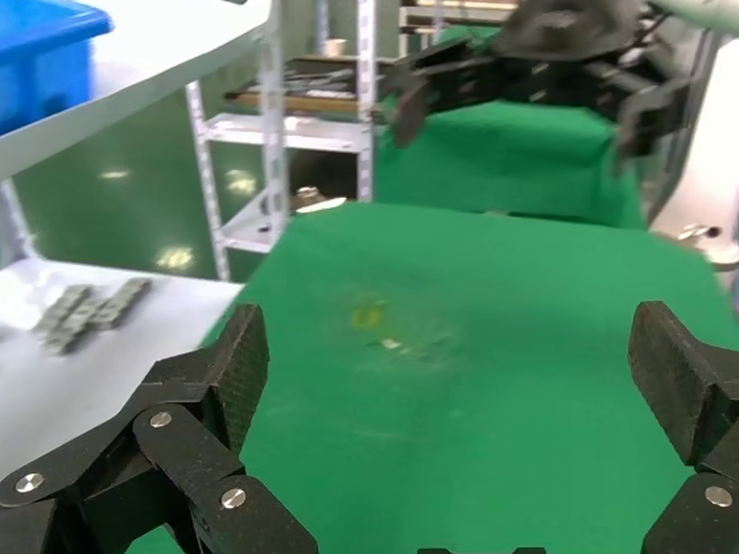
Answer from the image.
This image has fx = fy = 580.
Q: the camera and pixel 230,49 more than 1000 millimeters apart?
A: no
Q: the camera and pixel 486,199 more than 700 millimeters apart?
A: yes
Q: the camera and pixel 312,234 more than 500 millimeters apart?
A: yes
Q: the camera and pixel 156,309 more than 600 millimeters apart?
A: yes
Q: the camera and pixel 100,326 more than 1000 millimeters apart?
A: no
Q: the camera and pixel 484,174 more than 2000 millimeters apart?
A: no
